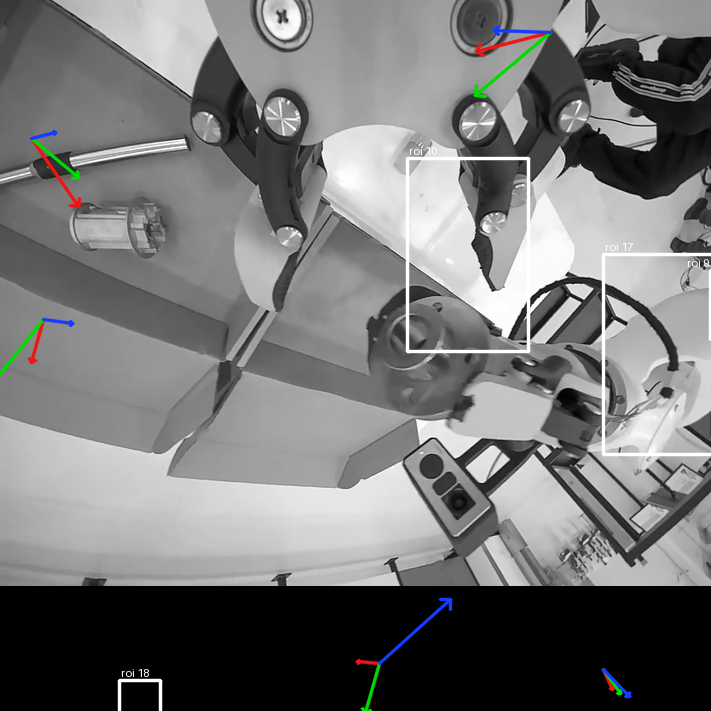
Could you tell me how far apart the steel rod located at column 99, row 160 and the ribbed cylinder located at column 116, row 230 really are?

That's roughly 0.071 meters.

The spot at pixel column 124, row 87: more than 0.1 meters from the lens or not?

yes

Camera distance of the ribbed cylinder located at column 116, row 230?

It's roughly 0.223 meters from the lens.

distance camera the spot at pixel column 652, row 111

0.730 meters.

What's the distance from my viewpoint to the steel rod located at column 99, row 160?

I'd estimate 0.222 meters.

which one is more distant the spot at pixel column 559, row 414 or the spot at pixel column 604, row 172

The spot at pixel column 604, row 172 sits farther back.

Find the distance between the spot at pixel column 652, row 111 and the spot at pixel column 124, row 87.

Looks like 1.261 meters.

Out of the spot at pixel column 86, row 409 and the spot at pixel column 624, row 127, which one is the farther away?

The spot at pixel column 624, row 127 is farther.

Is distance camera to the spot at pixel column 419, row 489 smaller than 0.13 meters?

no

